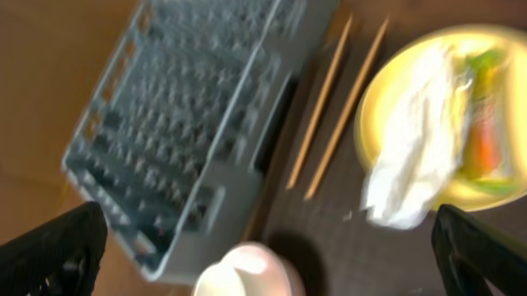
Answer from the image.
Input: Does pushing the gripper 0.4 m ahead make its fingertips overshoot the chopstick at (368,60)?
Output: Yes
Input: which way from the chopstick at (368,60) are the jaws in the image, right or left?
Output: Left
